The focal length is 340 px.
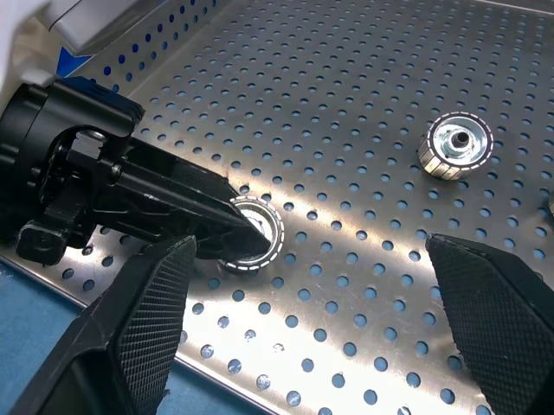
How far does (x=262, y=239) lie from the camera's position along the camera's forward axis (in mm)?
160

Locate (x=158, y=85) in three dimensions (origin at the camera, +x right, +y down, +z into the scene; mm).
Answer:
(-90, -97, 271)

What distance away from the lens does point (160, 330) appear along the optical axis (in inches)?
2.97

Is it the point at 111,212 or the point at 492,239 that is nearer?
the point at 111,212

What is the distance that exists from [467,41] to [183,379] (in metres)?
0.33

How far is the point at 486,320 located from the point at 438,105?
0.22 metres

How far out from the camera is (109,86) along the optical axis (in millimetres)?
247

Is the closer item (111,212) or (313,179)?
(111,212)

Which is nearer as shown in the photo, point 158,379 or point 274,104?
point 158,379

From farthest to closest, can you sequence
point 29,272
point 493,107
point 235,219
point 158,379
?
point 493,107
point 29,272
point 235,219
point 158,379

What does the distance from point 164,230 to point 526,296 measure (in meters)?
0.11

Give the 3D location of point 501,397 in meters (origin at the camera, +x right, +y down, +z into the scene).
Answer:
(0.047, 0.039, 0.069)

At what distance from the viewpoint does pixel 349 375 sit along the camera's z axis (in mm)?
157

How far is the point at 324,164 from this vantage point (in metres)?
0.23

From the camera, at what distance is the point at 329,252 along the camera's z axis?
0.624 feet

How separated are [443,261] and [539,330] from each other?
34 millimetres

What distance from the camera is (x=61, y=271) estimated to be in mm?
183

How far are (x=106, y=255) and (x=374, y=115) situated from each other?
7.80 inches

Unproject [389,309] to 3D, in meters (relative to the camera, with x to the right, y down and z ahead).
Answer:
(0.059, 0.052, 0.173)

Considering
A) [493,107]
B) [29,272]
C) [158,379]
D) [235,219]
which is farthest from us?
[493,107]

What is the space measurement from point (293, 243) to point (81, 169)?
0.377ft

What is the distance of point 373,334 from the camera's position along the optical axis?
167mm

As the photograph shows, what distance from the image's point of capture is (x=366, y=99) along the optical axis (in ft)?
0.84
